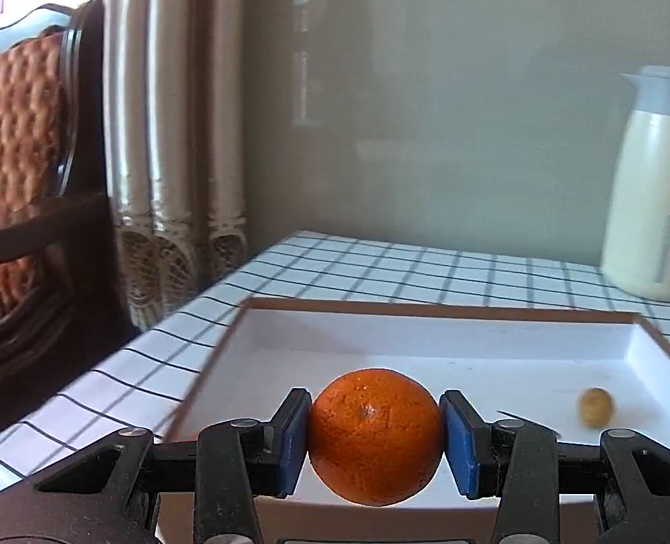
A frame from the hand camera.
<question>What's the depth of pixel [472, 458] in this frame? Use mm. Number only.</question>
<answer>99</answer>
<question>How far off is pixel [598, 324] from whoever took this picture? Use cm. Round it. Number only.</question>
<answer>38</answer>
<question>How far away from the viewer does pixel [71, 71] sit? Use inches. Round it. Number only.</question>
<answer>27</answer>
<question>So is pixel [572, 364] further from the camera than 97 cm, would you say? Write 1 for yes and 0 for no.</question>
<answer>0</answer>
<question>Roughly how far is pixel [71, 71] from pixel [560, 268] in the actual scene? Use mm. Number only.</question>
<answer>795</answer>
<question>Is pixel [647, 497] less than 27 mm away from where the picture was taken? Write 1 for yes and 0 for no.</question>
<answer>0</answer>
